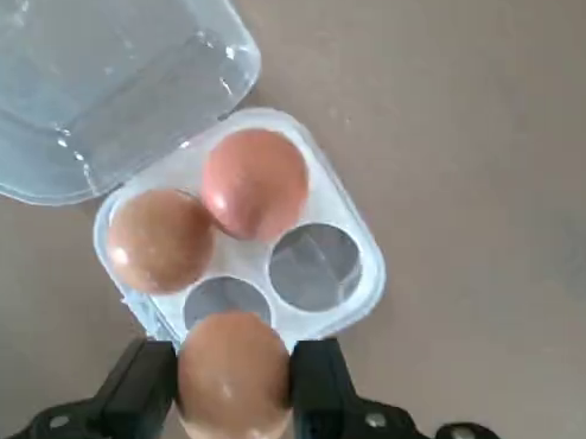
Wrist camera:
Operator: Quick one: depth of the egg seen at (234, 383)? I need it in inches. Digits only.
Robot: 4.9
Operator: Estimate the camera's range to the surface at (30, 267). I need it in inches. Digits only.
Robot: 8.8
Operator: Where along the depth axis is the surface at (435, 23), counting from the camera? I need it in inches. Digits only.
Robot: 8.1
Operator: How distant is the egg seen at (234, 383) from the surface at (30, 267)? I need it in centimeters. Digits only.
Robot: 15.6
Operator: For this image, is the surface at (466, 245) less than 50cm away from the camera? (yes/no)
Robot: Yes.
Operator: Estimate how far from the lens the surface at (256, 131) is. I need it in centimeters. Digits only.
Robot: 17.5
